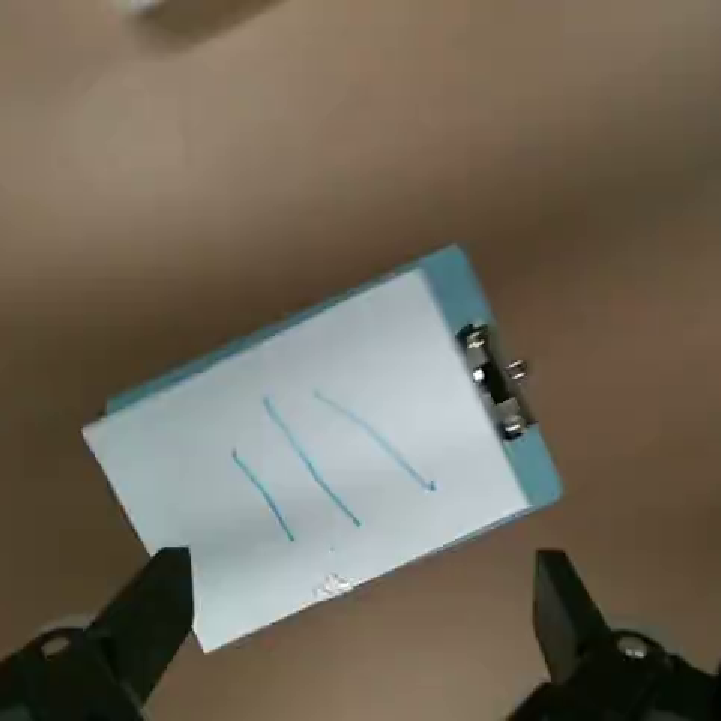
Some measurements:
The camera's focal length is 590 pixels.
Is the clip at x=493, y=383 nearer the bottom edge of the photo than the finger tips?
No.
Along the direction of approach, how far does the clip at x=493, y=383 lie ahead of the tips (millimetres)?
312 millimetres.
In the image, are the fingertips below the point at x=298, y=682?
No.
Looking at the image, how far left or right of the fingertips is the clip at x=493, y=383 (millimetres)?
79 millimetres to the right.
